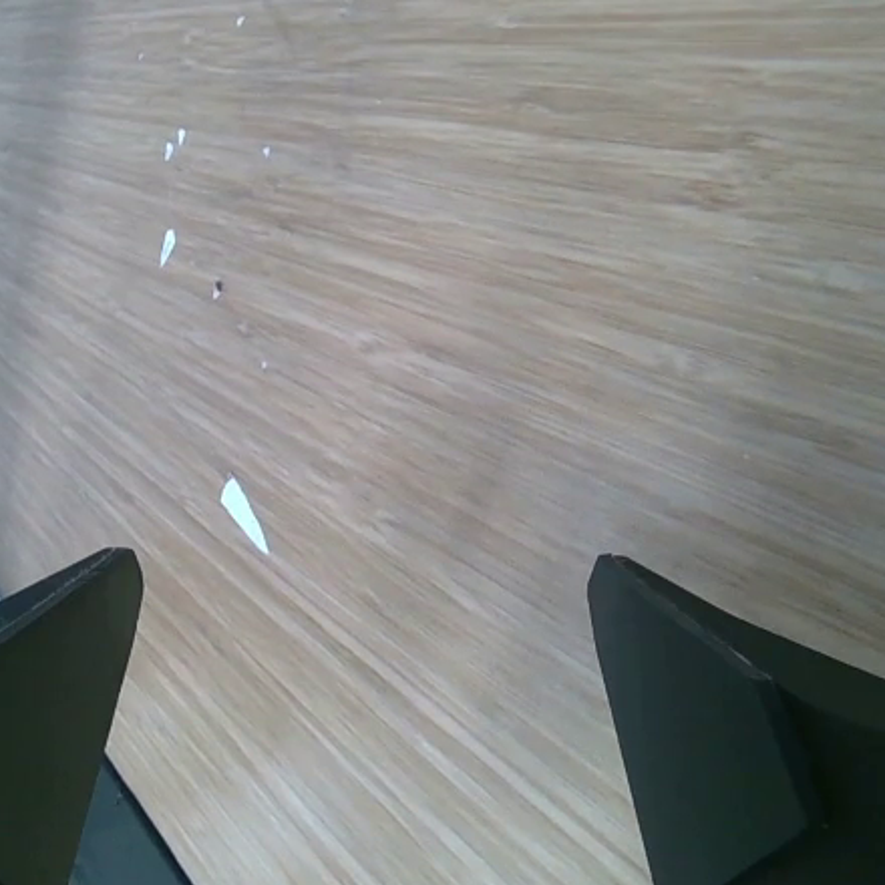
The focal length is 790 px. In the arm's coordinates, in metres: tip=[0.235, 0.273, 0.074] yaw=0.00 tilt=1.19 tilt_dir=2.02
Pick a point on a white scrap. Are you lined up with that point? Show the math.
White scrap: at (234, 497)
Where the gripper would land if lowered straight down: (545, 577)
Offset right in the image ≈ -0.133 m
Offset up in the image ≈ 0.028 m
Image right, in the arm's axes = (cos(yaw), sin(yaw)) = (cos(0.00), sin(0.00)) = (1.000, 0.000)
Image up, in the arm's axes = (-sin(yaw), cos(yaw)) = (0.000, 1.000)
Move = offset right × image right + offset up × image up = -0.133 × (1.000, 0.000) + 0.028 × (0.000, 1.000) = (-0.133, 0.028) m
Goal = tip + move = (0.235, 0.273) + (-0.133, 0.028) = (0.102, 0.301) m
Distance to move = √((-0.133)² + 0.028²) = 0.136 m
Lined up (within 0.02 m)? 0.136 ≥ 0.02, so no
